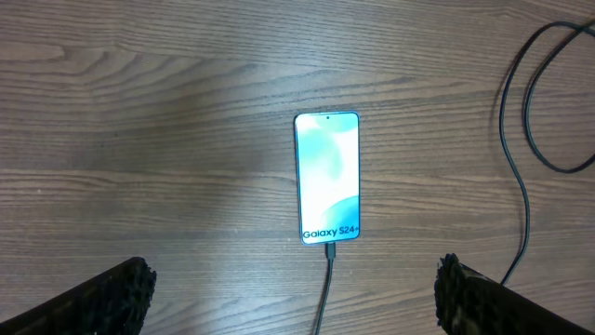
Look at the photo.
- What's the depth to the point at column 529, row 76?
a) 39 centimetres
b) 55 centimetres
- a) 39 centimetres
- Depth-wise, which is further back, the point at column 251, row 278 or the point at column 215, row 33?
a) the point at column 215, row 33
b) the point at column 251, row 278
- b) the point at column 251, row 278
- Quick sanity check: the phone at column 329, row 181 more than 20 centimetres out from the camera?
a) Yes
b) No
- a) Yes
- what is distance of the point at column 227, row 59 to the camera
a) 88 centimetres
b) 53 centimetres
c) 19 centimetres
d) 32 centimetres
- d) 32 centimetres
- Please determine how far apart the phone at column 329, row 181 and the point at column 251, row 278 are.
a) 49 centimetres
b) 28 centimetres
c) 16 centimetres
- c) 16 centimetres
